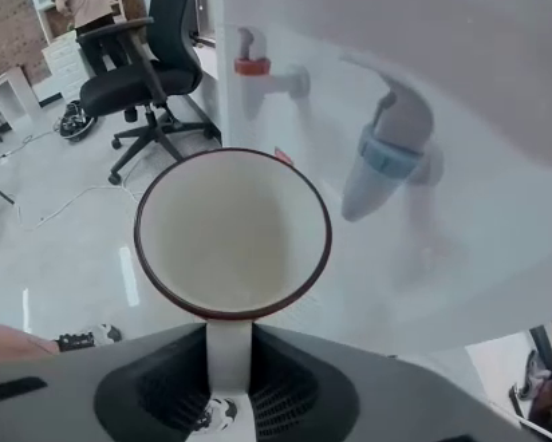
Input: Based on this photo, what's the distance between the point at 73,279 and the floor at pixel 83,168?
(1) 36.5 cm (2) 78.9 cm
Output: (2)
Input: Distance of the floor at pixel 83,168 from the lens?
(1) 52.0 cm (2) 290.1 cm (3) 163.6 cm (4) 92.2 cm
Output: (4)
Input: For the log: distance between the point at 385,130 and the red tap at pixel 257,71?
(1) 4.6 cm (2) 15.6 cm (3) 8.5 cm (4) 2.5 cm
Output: (3)
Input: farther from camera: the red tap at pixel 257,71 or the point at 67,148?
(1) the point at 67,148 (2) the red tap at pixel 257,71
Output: (1)
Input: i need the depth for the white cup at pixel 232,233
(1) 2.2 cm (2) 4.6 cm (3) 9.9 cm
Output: (3)
